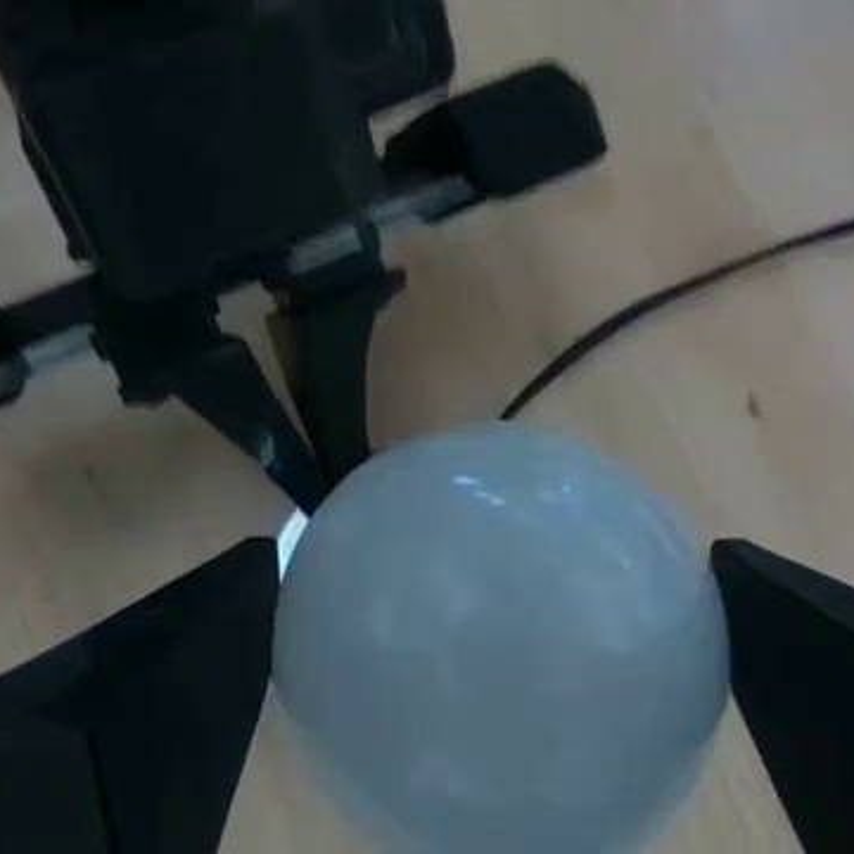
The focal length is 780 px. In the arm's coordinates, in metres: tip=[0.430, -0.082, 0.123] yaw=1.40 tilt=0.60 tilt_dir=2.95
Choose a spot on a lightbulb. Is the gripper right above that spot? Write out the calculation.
Lightbulb: pixel (499, 622)
Spot straight below the gripper: (490, 563)
Error right in the picture ≈ -0.001 m
Error up in the picture ≈ -0.007 m
Picture right, in the arm's axes = (cos(yaw), sin(yaw)) = (cos(1.40), sin(1.40)) = (0.170, 0.985)
Picture up, in the arm's axes = (-sin(yaw), cos(yaw)) = (-0.985, 0.170)
Move = error right × picture right + error up × picture up = -0.001 × (0.170, 0.985) + (-0.007) × (-0.985, 0.170) = (0.007, -0.002) m
Target = tip + move = (0.430, -0.082) + (0.007, -0.002) = (0.437, -0.084) m
Distance to move = √(0.007² + (-0.002)²) = 0.007 m
Lined up (within 0.02 m)? 0.007 < 0.02, so yes
